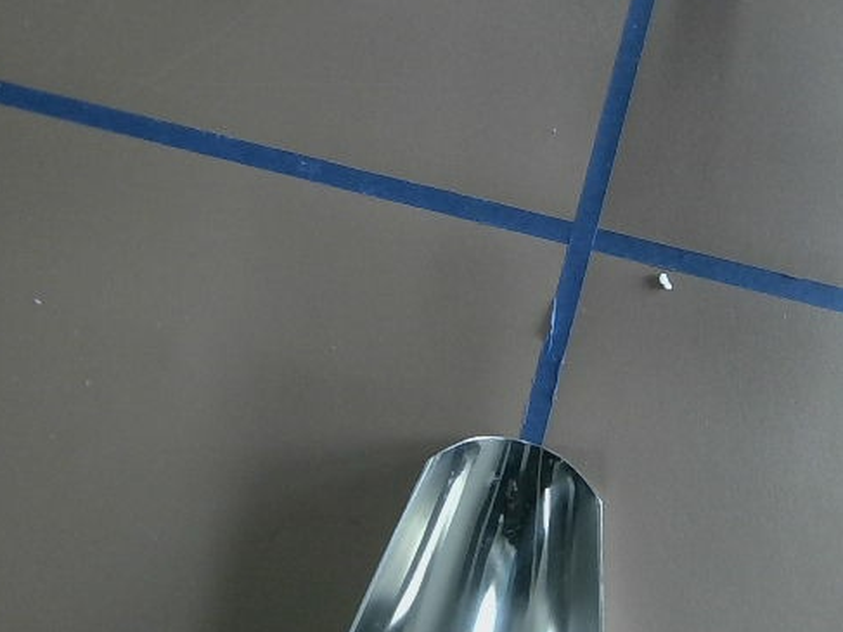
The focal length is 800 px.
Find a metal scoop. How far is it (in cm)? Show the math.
Location: (475, 625)
Edge pixels: (374, 579), (601, 579)
Size in pixels = 601 - 374 = 227 px
Actual size ≈ 8.8 cm
Distance from the camera = focal length · actual size / size in pixels = 800 · 8.8 / 227 = 31.0 cm
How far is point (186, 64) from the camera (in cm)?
34.3
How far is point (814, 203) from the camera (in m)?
0.338
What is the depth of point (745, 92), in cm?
34.3
